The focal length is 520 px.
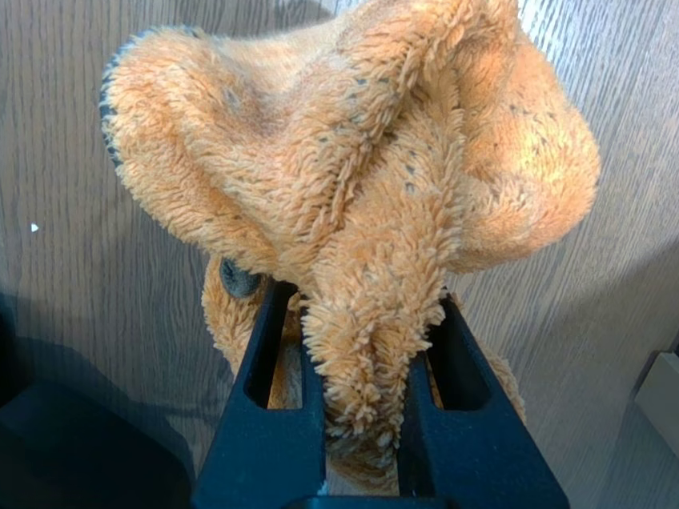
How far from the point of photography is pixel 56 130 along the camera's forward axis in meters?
0.41

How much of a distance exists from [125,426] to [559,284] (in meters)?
0.42

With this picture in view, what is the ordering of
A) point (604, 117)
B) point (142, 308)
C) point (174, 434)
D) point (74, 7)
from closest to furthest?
point (74, 7) < point (604, 117) < point (142, 308) < point (174, 434)

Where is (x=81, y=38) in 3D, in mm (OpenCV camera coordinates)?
(-200, -167, 385)

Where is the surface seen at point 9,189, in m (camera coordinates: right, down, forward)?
(-0.291, -0.058, 0.432)

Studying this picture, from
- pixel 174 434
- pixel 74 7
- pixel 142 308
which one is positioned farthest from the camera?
pixel 174 434

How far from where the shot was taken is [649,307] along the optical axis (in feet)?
1.59

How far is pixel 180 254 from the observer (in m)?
0.46

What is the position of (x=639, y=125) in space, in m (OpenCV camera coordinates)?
(0.235, -0.102, 0.419)

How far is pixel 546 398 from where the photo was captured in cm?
52.6

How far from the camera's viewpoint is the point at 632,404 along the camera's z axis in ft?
1.74

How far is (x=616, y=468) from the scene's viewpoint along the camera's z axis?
56.4cm

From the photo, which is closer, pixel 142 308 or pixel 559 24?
pixel 559 24

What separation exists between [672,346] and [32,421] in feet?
1.87

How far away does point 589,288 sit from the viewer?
1.563 feet

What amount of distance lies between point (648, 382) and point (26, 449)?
537 millimetres

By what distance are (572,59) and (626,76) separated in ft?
0.15

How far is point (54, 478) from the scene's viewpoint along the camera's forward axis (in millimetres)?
337

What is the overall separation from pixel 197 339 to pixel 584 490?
0.46 meters

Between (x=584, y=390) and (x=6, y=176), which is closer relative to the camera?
(x=6, y=176)

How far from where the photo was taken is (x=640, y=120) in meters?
0.42

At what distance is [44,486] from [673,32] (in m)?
0.55

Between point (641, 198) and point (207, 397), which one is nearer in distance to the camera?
point (641, 198)
